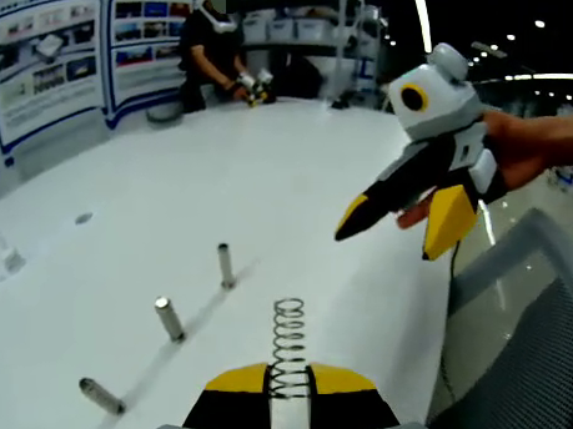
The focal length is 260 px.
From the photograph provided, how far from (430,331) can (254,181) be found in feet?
1.342

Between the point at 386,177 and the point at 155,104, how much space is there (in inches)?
98.52

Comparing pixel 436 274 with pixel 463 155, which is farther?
pixel 436 274

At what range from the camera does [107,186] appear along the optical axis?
0.510 meters

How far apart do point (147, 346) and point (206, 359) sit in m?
0.064

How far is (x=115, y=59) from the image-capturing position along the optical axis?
1551mm

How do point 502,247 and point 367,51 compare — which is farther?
point 367,51

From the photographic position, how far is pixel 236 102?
58.73 inches

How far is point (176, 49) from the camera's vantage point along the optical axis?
6.692 feet

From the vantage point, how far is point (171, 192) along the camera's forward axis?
18.83 inches

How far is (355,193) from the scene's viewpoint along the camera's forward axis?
0.496 meters

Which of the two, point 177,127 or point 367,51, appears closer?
point 177,127

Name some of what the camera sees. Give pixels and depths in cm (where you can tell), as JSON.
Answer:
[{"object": "pins", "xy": [169, 318], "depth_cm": 20.3}, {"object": "spring", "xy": [287, 336]}]

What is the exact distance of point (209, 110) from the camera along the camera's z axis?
129.7cm

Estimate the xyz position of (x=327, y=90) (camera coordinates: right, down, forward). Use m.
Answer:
(0.366, -1.116, 2.169)

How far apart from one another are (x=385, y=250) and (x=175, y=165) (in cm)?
51.1

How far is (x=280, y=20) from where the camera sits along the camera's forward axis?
82.36 inches

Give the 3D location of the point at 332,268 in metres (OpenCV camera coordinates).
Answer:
(0.058, 0.067, 0.320)
